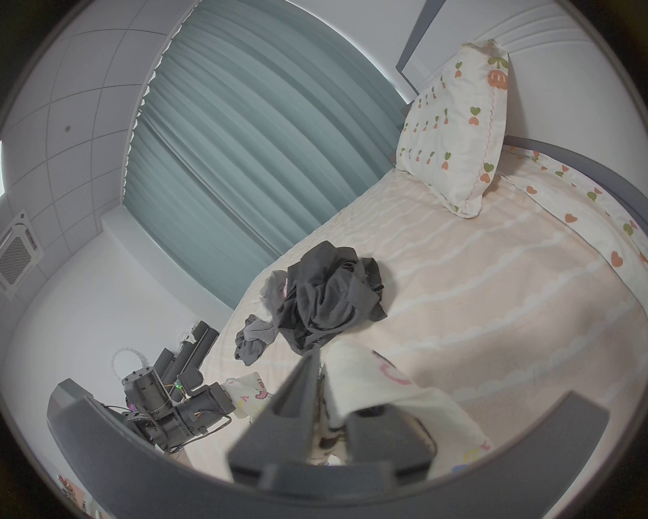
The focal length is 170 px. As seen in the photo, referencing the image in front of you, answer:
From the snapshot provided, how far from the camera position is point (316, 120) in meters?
1.040

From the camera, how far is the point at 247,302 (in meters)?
1.238

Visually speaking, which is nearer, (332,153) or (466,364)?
(466,364)

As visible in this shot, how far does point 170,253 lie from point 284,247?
2.053 m

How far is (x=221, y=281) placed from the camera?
90.09 inches

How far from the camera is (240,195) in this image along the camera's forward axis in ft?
4.806

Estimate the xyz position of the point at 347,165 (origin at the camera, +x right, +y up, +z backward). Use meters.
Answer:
(0.172, 0.699, -1.198)

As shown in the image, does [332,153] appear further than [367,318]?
Yes

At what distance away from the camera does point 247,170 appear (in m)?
1.317

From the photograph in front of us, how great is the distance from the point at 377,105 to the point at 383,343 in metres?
1.451

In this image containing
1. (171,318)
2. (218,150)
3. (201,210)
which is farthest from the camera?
(171,318)

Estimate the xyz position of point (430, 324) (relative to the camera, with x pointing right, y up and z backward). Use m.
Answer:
(0.156, -0.096, -0.224)

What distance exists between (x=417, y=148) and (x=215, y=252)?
7.378ft

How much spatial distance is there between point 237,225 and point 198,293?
62.81 inches

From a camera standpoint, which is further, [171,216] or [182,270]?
[182,270]

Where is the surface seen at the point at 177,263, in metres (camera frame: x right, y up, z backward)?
(-2.352, -0.069, -2.284)

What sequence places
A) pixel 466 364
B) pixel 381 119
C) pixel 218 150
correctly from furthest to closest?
1. pixel 218 150
2. pixel 381 119
3. pixel 466 364

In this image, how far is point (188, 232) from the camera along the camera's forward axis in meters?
1.862

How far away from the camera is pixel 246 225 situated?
163.8cm

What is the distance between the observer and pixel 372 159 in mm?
1193

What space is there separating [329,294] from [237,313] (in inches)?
46.38

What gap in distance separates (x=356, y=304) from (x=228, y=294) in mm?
2674

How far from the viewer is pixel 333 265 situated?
397 mm
